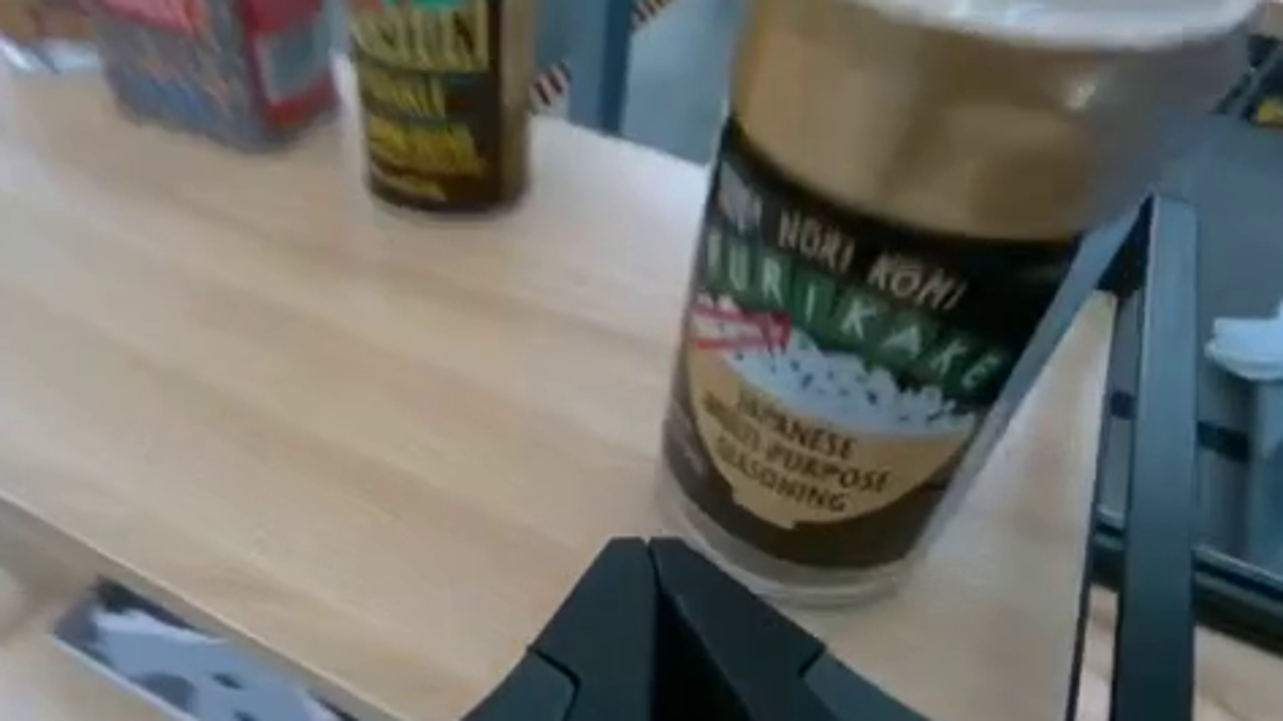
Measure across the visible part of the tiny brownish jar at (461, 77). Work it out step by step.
Actual size ≈ 4.4 cm
Opposite edges: (359, 77), (530, 77)
Size in pixels = 530 - 359 = 171 px
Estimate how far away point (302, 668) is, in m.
0.163
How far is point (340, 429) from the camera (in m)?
0.200
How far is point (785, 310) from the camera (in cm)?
13.3
